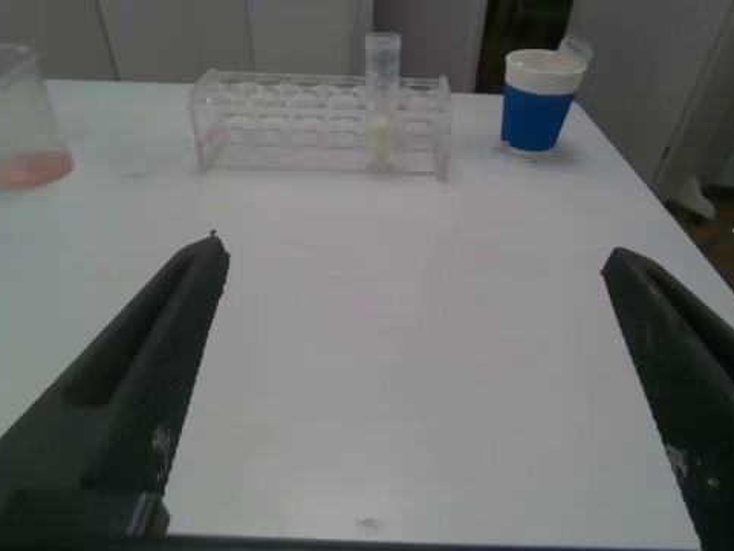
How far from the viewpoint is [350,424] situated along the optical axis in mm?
273

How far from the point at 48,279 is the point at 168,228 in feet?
0.31

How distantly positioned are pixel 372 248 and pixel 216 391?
0.545 ft

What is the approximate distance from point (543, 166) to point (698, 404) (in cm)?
46.1

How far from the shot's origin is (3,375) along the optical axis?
11.49 inches

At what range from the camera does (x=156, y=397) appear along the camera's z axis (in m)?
0.08

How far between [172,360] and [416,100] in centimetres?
42.8

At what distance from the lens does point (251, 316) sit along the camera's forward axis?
33.5 cm

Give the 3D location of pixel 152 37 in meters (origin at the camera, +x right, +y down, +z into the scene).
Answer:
(-0.572, -0.633, 1.327)

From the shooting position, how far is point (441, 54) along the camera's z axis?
1.20m

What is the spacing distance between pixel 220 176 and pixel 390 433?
1.031ft

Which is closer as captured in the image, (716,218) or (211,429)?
(211,429)

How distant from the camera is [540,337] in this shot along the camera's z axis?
0.32 metres

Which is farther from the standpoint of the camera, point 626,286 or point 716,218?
point 716,218

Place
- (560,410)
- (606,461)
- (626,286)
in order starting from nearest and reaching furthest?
1. (626,286)
2. (606,461)
3. (560,410)

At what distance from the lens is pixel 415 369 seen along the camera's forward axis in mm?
303

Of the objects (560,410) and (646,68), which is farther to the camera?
(646,68)

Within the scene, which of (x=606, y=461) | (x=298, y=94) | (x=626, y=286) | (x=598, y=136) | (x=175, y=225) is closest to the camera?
(x=626, y=286)

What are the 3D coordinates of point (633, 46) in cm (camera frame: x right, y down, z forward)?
(76.4, -65.4, 140.3)

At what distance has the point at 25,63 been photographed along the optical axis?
41.2 centimetres

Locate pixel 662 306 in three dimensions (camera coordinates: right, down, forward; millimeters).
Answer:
(58, 6, 95)

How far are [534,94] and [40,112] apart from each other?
0.45 m

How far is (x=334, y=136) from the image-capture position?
490 millimetres
